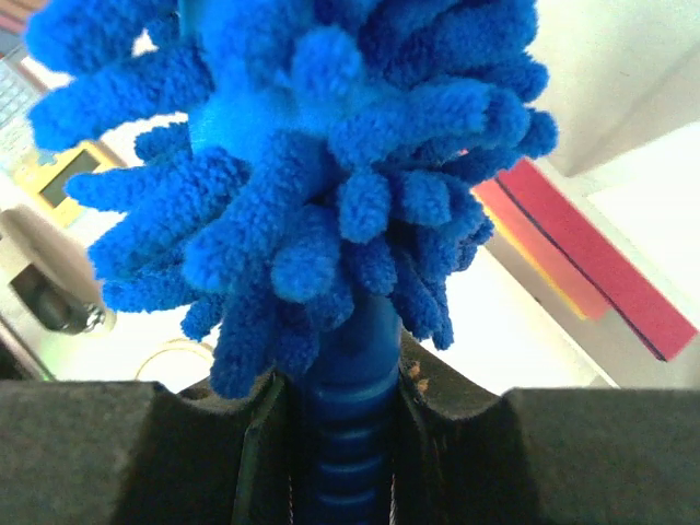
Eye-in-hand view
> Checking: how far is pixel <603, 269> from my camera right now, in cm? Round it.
The distance from the camera to pixel <603, 269> is 29 cm.
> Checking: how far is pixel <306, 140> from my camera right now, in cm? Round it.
The distance from the camera to pixel <306, 140> is 6 cm.
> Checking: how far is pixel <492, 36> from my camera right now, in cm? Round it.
The distance from the camera to pixel <492, 36> is 7 cm.
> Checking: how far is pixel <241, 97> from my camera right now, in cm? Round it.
The distance from the camera to pixel <241, 97> is 6 cm.
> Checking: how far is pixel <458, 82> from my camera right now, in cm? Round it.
The distance from the camera to pixel <458, 82> is 6 cm.
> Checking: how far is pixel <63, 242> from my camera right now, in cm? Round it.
The distance from the camera to pixel <63, 242> is 41 cm.
